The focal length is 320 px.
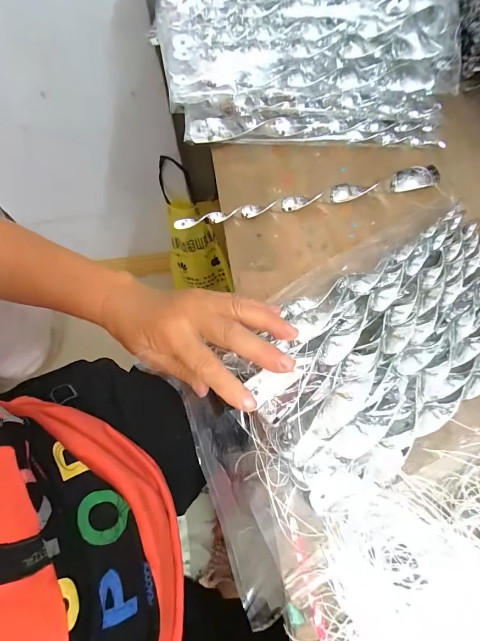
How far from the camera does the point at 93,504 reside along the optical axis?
0.880 ft

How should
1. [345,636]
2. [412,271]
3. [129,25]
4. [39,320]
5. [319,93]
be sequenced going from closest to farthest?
[345,636] < [412,271] < [319,93] < [129,25] < [39,320]

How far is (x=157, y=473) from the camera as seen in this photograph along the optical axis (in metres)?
0.34

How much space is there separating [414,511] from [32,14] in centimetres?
88.8

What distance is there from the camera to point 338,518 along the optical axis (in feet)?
0.81

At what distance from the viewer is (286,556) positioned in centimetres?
23.9

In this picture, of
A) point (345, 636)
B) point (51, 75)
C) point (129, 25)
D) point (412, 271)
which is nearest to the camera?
point (345, 636)

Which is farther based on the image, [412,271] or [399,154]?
[399,154]

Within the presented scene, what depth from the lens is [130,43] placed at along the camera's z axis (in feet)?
1.66

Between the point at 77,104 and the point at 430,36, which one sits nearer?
the point at 430,36

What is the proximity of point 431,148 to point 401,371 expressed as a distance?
300mm

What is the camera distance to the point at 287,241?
1.131 ft

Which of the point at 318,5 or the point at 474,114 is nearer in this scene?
the point at 318,5

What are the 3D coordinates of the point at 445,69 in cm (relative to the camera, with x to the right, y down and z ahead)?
(22.2, -27.0, 35.0)

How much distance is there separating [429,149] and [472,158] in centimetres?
5.8

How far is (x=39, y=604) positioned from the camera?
0.19 meters

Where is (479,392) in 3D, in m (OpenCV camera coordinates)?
(0.208, 0.063, 0.282)

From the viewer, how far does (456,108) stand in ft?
1.36

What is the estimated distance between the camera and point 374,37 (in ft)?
1.07

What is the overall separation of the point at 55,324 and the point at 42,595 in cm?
79.4

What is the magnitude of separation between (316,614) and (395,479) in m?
0.11

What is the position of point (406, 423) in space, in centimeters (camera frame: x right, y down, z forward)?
(12.4, 7.7, 24.2)

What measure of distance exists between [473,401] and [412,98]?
319 mm
